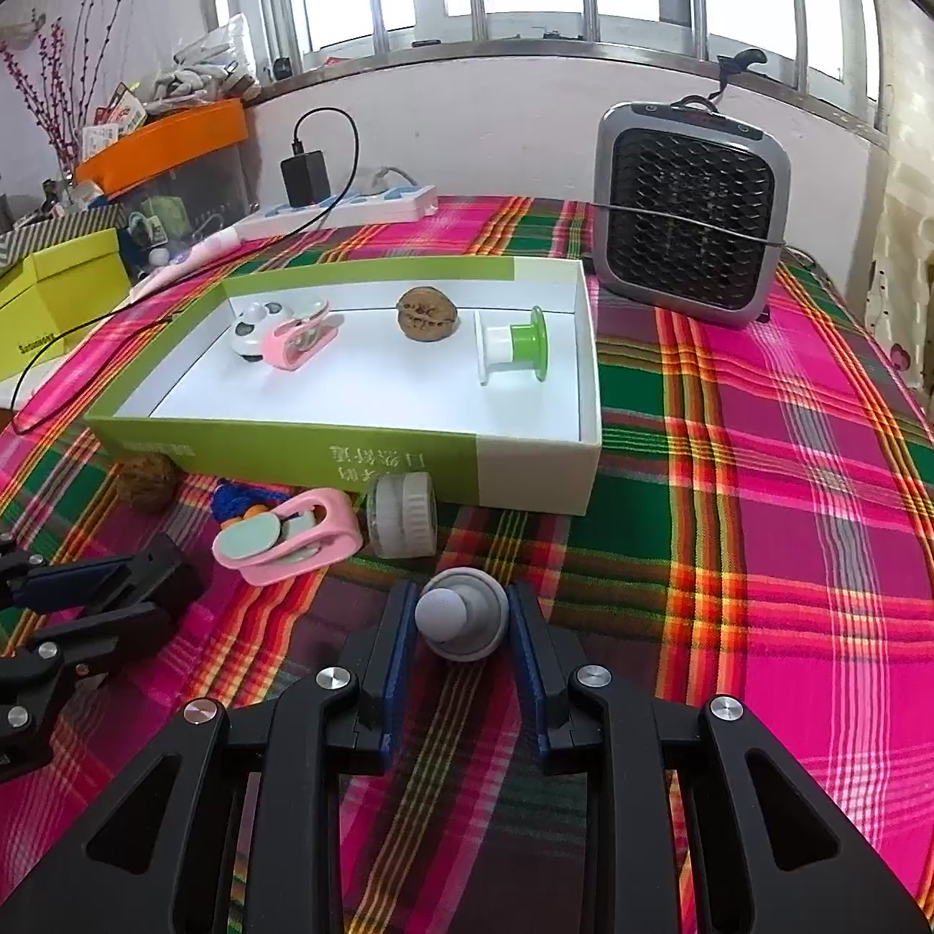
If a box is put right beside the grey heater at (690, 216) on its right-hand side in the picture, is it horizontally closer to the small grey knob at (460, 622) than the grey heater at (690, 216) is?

no

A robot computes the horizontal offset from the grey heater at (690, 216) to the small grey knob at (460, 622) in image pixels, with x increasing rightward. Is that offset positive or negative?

negative

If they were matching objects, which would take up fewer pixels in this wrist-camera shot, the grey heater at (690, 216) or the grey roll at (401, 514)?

the grey heater

